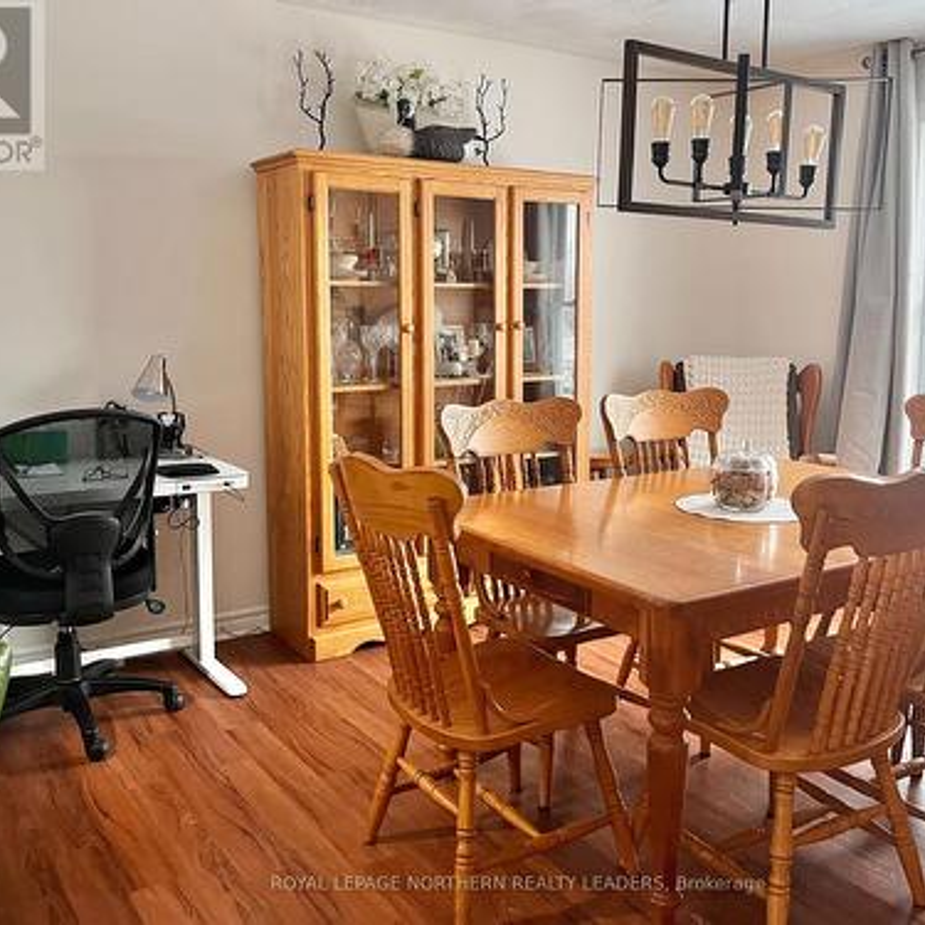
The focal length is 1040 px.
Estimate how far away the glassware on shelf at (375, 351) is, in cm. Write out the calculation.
Edges: (376, 323), (380, 381)
Physical span ≈ 21.6 cm
Span in the image = √((380 - 376)² + (381 - 323)²) = 58 px
Distance from the camera = focal length · physical span / span in the image = 1040 · 21.6 / 58 = 387.3 cm
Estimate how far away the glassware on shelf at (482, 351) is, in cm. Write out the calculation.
Edges: (481, 321), (481, 375)
Physical span ≈ 21.5 cm
Span in the image = 375 - 321 = 54 px
Distance from the camera = focal length · physical span / span in the image = 1040 · 21.5 / 54 = 414.1 cm
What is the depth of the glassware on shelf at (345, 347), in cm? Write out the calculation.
Edges: (346, 318), (348, 384)
Physical span ≈ 24.1 cm
Span in the image = √((348 - 346)² + (384 - 318)²) = 66 px
Distance from the camera = focal length · physical span / span in the image = 1040 · 24.1 / 66 = 379.8 cm
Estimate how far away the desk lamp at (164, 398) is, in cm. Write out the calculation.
Edges: (150, 355), (182, 455)
Physical span ≈ 36.0 cm
Span in the image = √((182 - 150)² + (455 - 355)²) = 105 px
Distance from the camera = focal length · physical span / span in the image = 1040 · 36.0 / 105 = 356.6 cm
